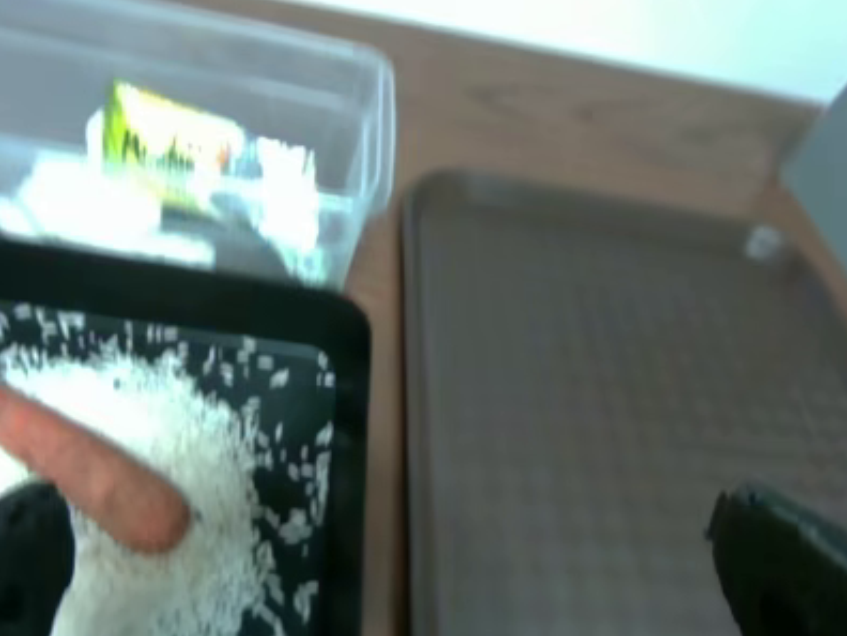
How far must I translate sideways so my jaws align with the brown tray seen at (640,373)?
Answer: 141 mm to the right
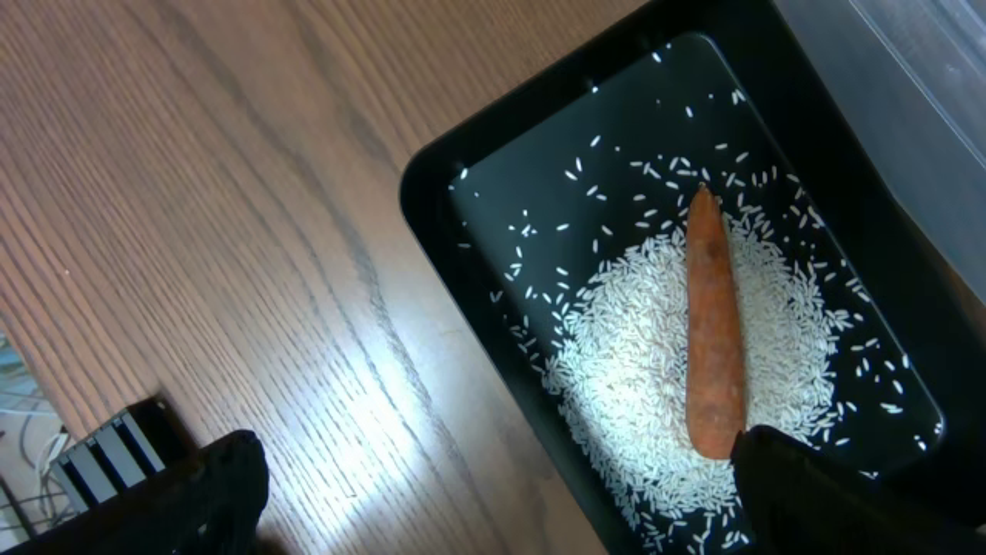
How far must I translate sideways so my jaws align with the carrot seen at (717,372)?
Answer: 103 mm to the right
